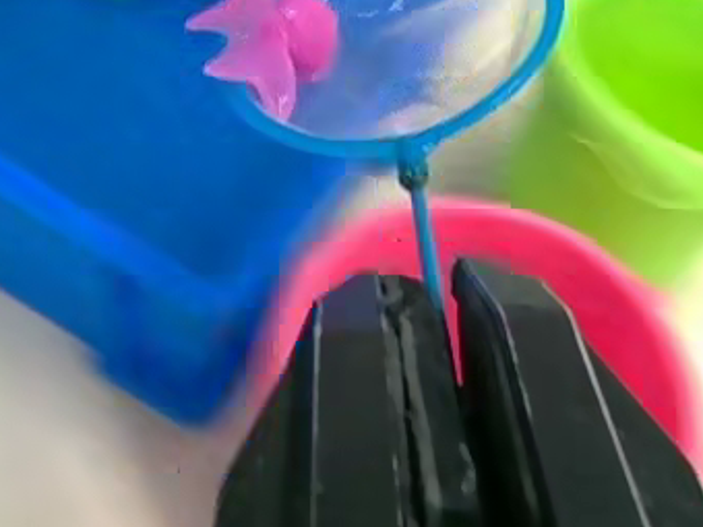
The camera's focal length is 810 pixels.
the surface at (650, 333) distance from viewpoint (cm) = 23.2
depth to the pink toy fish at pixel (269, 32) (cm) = 18.9
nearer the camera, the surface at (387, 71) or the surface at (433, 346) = surface at (433, 346)
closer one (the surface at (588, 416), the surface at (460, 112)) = surface at (588, 416)
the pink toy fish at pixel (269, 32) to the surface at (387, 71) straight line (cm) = 3.3
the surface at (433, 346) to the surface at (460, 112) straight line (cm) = 10.3
